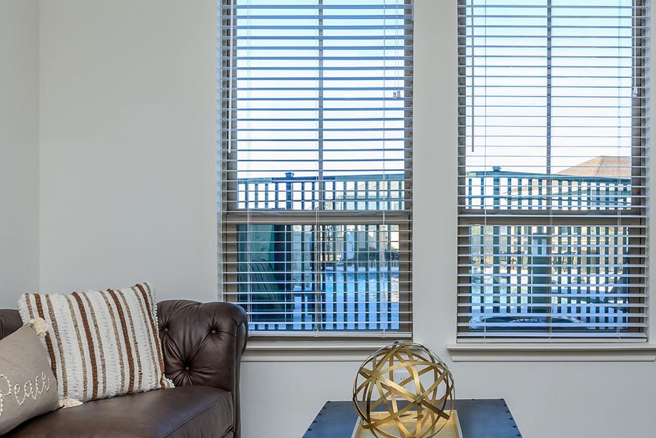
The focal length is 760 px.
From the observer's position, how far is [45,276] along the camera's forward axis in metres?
3.78

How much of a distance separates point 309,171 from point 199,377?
105cm

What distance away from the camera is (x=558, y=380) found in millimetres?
3341

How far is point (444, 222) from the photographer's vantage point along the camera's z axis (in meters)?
3.47

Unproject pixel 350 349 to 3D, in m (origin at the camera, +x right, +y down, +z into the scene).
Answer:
(0.12, 0.60, 3.48)

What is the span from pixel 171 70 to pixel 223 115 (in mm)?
307

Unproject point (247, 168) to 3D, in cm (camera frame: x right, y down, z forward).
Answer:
(-35, -23, 366)

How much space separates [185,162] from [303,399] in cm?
121

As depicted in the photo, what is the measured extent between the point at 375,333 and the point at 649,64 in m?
1.77

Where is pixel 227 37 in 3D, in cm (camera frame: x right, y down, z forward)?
(-43, -83, 369)

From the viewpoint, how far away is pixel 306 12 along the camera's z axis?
11.9 feet

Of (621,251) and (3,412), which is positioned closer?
(3,412)

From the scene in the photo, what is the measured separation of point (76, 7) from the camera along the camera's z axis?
3785 mm

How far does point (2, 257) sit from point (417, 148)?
5.99 feet

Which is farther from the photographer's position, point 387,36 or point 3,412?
point 387,36

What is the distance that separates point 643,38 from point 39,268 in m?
2.98

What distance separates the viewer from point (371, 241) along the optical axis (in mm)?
3550

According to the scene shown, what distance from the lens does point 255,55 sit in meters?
3.68

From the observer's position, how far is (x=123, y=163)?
373 centimetres

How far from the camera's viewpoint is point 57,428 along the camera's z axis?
8.27 feet
